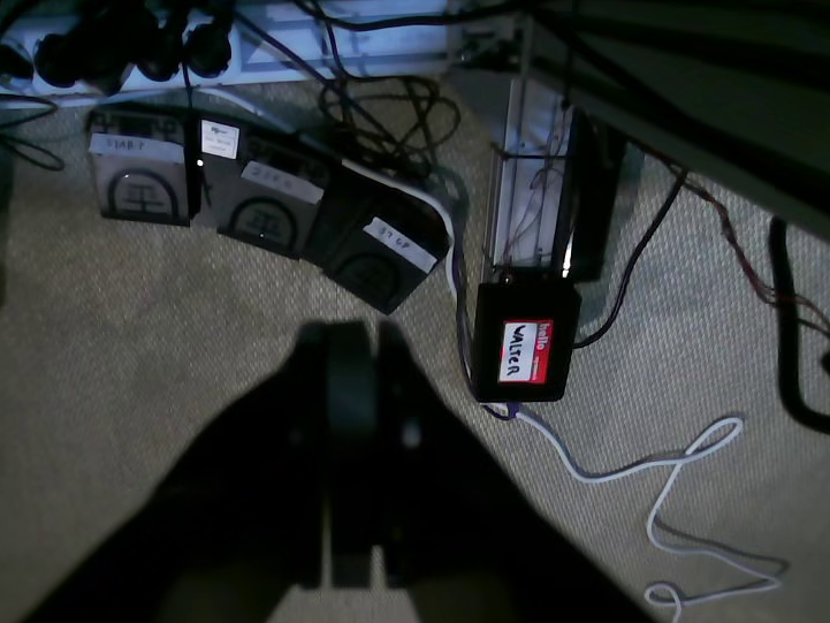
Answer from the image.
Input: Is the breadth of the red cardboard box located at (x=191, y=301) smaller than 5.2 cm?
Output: The camera can't see the red cardboard box from here.
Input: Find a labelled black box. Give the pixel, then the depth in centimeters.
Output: (x=526, y=342), 71.9 cm
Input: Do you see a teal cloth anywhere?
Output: No.
